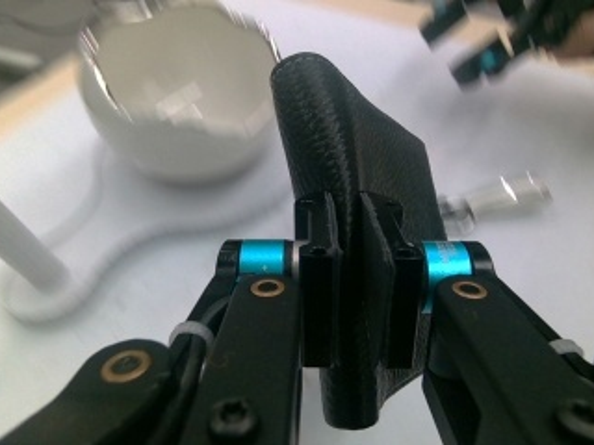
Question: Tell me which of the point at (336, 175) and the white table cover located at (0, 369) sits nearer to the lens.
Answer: point at (336, 175)

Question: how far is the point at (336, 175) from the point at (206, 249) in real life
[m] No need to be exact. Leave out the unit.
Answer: 0.17

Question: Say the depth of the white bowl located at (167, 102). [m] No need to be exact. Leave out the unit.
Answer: 0.25

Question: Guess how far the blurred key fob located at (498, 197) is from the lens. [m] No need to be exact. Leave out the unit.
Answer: 0.30

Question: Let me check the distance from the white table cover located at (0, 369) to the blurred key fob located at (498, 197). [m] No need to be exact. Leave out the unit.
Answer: 0.34

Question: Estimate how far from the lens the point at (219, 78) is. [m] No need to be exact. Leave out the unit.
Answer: 0.27

